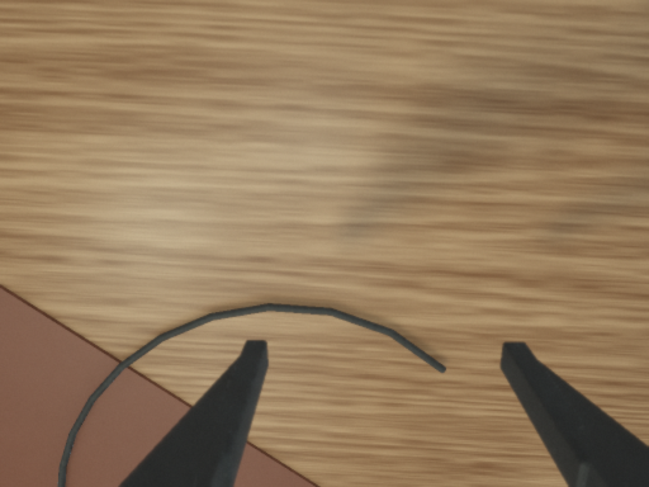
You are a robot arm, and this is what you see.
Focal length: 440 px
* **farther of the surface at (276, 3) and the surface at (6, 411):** the surface at (6, 411)
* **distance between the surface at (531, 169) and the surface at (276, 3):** 4.0 inches
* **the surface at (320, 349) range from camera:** 7.3 inches
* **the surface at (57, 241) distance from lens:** 6.7 inches
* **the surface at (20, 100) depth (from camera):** 6.0 inches
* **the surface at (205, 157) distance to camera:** 6.2 inches
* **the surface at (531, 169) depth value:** 6.1 inches
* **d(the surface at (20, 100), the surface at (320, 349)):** 5.6 inches
